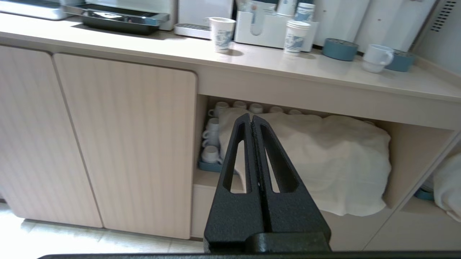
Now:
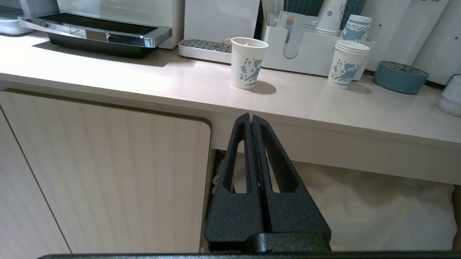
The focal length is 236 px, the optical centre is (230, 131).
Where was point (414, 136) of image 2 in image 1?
[332, 79]
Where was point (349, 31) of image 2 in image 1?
[299, 14]
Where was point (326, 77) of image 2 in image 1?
[283, 48]
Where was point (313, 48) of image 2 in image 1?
[272, 27]
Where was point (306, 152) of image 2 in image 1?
[263, 94]
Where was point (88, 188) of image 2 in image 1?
[110, 130]
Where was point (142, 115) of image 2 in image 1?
[151, 68]
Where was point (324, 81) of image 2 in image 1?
[282, 51]
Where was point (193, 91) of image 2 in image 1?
[185, 52]
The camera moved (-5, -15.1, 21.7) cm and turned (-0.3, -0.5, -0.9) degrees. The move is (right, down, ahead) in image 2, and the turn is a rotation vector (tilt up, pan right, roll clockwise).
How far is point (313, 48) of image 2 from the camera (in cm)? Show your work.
Same point in image 1: (272, 27)
Lens distortion: small
With the camera's turn undone = (272, 27) rotated by (0.3, 0.5, 0.9) degrees = (276, 26)
Parallax in x = 276 − 313 = -37 px
Pixels from centre = 276 − 230 = 46 px
Depth = (focal length × move right − pixels from centre × move ahead) ÷ parallax = (236 × (-5) − 46 × 21.7) ÷ (-37) = (-1180 − 998.2) ÷ (-37) = -2178.2 ÷ (-37) = 58.9 cm
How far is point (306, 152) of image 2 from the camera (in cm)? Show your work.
Same point in image 1: (263, 94)
Lens distortion: small
With the camera's turn undone = (263, 94) rotated by (0.3, 0.5, 0.9) degrees = (266, 93)
Parallax in y = 93 − 152 = -59 px
Pixels from centre = 93 − 131 = -38 px
Depth = (focal length × move down − pixels from centre × move ahead) ÷ parallax = (236 × (-15.1) − (-38) × 21.7) ÷ (-59) = (-3563.6 − (-824.6)) ÷ (-59) = -2739 ÷ (-59) = 46.4 cm
